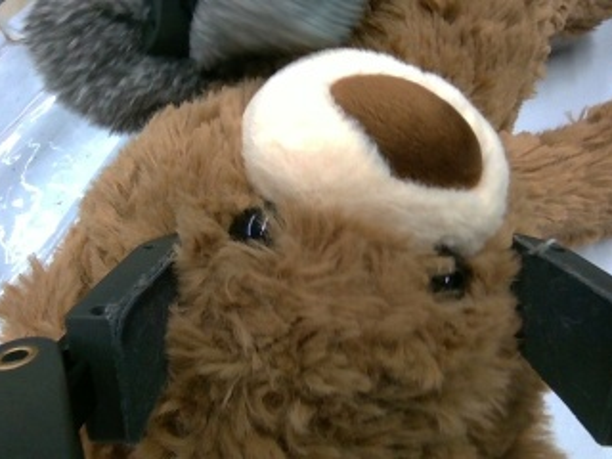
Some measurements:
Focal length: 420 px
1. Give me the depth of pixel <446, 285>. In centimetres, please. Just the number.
8.2
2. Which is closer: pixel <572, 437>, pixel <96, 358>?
pixel <96, 358>
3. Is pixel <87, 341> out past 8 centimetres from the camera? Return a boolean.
False
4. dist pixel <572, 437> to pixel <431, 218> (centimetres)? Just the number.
11.7
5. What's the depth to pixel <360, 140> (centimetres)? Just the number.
8.5
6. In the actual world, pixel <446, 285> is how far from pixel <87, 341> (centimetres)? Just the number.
6.4
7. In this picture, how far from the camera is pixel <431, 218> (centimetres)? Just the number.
8.0
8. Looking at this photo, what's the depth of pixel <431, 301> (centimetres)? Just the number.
7.9
